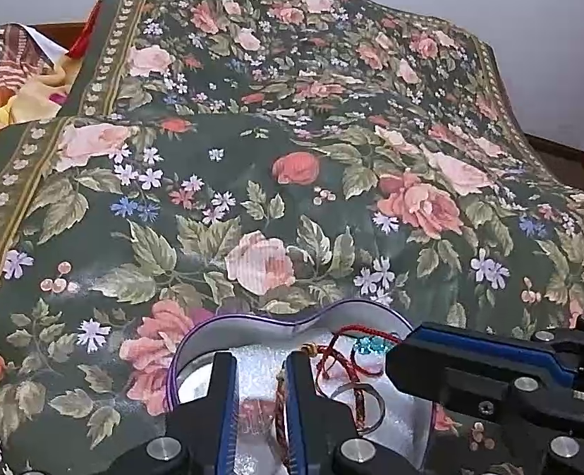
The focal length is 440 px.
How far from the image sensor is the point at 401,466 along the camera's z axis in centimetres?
7.2

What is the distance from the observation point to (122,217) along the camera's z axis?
213 mm

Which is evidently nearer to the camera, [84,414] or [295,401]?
[295,401]

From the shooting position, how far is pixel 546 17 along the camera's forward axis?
144.3cm

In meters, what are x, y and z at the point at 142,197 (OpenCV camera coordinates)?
(-0.082, -0.023, 0.229)

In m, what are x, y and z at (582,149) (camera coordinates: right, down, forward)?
(1.644, -0.513, 2.018)

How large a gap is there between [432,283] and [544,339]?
0.335 ft

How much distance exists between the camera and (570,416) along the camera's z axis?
0.264 feet

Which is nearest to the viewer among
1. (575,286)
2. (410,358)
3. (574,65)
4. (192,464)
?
(192,464)

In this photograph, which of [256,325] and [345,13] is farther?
[345,13]

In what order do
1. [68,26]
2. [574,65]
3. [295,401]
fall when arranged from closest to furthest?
[295,401] → [68,26] → [574,65]

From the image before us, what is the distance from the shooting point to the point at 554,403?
8.6cm

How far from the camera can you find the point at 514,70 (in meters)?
1.639

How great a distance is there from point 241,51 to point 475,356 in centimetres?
53.7

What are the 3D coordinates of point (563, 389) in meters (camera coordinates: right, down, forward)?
(0.072, 0.038, 0.092)

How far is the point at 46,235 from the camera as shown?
0.195m

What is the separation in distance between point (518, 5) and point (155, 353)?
1876 millimetres

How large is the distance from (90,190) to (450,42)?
76.1 cm

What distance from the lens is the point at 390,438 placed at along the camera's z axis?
0.144 m

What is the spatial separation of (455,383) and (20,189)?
243 millimetres

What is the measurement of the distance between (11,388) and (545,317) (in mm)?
292

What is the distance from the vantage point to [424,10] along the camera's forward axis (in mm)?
1417

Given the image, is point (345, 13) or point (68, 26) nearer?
point (345, 13)
